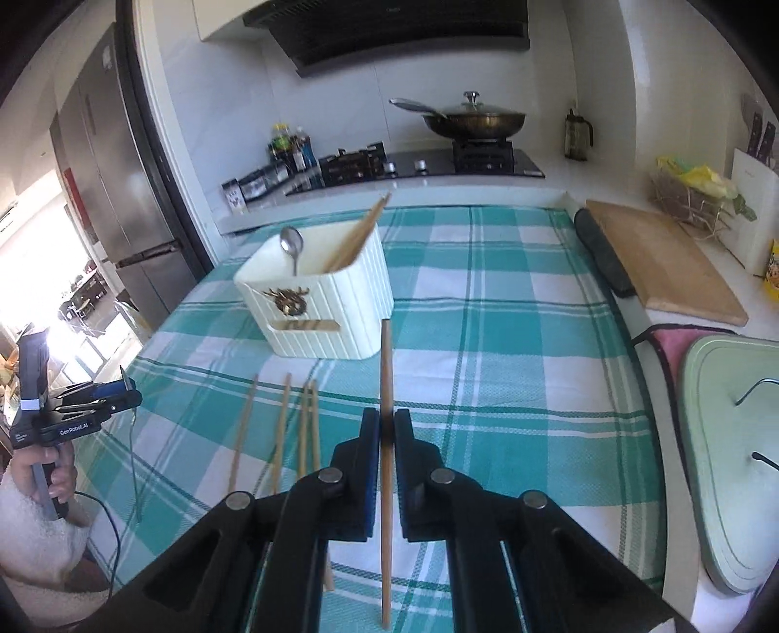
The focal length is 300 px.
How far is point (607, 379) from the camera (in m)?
0.263
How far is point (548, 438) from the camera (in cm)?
24.1
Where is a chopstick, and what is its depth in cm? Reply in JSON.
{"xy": [385, 394], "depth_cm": 13.3}
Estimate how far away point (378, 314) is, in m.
0.347
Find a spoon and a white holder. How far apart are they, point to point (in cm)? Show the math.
Spoon: at (290, 238), depth ≈ 39.1 cm
White holder: at (315, 313), depth ≈ 31.6 cm
Gap in the image plane ≈ 12.7 cm
Depth gap = 39.1 - 31.6 = 7.5 cm
Distance = √(gap in the image plane² + depth gap²) = √(12.7² + 7.5²) = 14.7 cm
